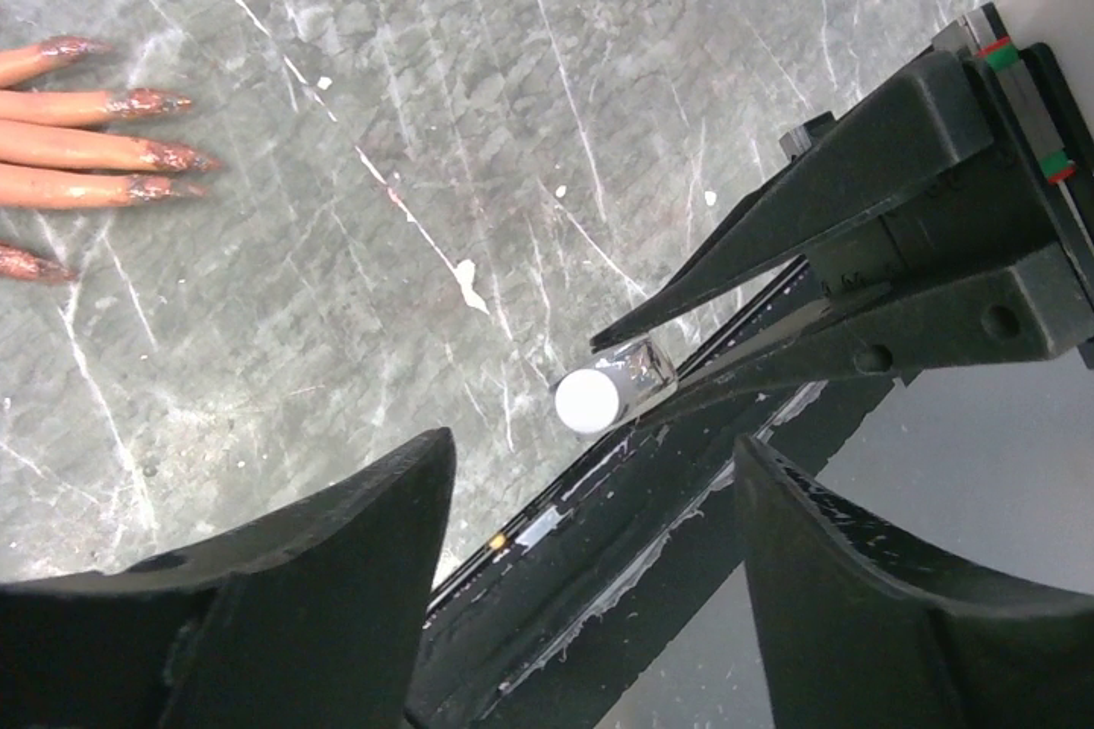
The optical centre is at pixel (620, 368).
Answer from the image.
- Give three numbers, x, y, z, in inches: the position of the small bottle relative to the camera, with axes x right, y down, z forward.
= [0.0, 0.1, 6.7]
